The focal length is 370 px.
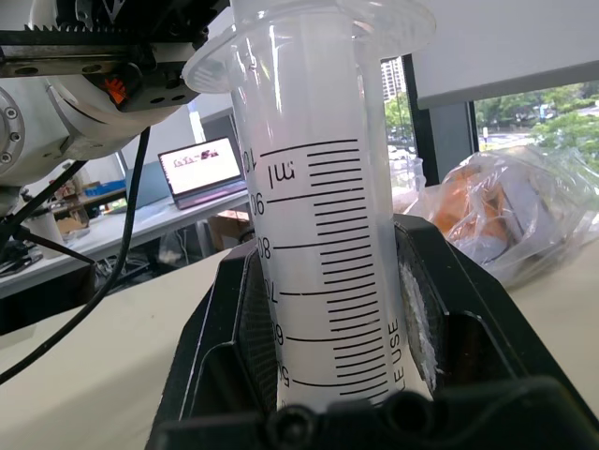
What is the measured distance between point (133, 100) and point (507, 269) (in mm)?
305

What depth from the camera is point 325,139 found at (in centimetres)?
7.2

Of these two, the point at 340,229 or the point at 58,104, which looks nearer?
the point at 340,229

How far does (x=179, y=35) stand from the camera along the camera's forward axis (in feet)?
0.43

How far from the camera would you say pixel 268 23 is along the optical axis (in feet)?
0.24

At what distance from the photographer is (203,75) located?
93 mm

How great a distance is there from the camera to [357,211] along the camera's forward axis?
0.242 feet

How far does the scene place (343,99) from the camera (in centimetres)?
7.2

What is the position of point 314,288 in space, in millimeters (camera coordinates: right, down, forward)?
(4, 13, 75)

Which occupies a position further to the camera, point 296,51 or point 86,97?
point 86,97

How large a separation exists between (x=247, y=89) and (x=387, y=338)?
0.06 m

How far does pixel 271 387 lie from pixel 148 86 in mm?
124

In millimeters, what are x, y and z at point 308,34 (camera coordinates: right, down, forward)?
(3, -37, 71)

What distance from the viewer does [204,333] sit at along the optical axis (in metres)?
0.07

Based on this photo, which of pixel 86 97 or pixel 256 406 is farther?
pixel 86 97

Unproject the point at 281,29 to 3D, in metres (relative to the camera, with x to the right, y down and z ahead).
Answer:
(-0.003, -0.038, 0.072)

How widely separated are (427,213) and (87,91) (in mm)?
363

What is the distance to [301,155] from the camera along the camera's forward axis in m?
0.07

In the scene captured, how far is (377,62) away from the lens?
80 millimetres

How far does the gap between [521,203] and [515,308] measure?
11.36 inches
